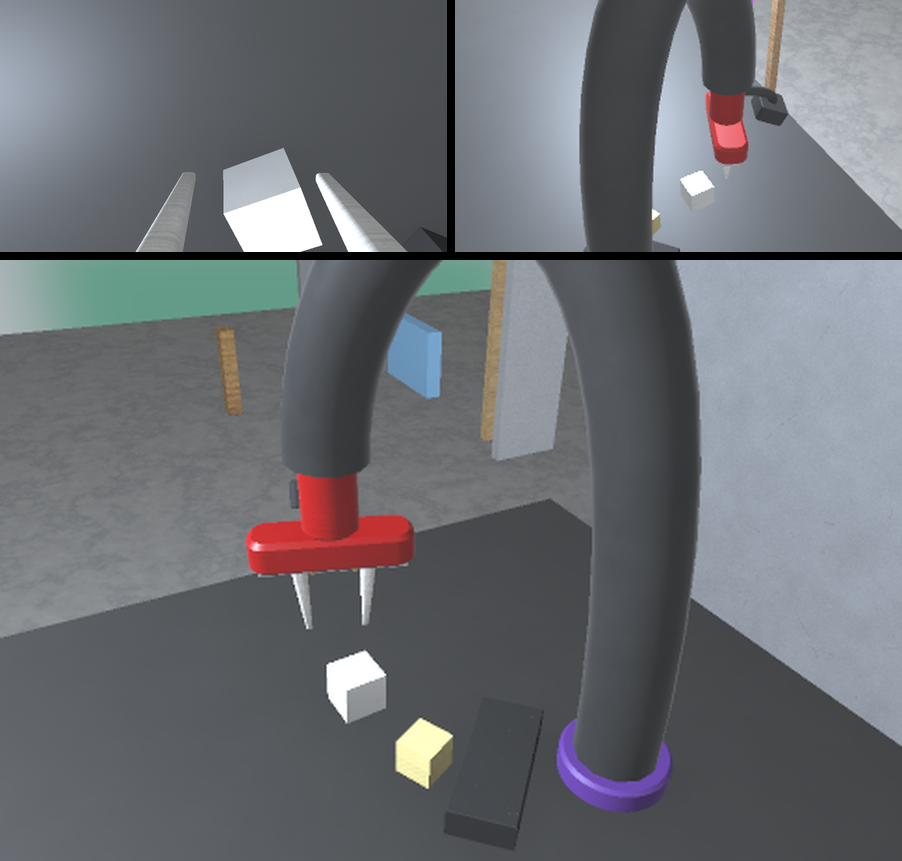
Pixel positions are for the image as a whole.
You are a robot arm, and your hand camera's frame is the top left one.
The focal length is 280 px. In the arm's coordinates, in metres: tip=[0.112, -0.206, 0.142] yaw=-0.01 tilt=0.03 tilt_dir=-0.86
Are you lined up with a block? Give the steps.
Block: pixel (268, 205)
Where the gripper would land: (244, 121)
Error right in the picture ≈ 0.008 m
Error up in the picture ≈ -0.027 m
Picture right, in the arm's axes = (cos(yaw), sin(yaw)) = (cos(-0.01), sin(-0.01)) = (1.000, -0.010)
Picture up, in the arm's axes = (-sin(yaw), cos(yaw)) = (0.010, 1.000)
Move = error right × picture right + error up × picture up = 0.008 × (1.000, -0.010) + (-0.027) × (0.010, 1.000) = (0.008, -0.027) m
Target = tip + move = (0.112, -0.206) + (0.008, -0.027) = (0.120, -0.233) m
Distance to move = √(0.008² + (-0.027)²) = 0.028 m
Lined up (within 0.02 m)? 0.028 ≥ 0.02, so no
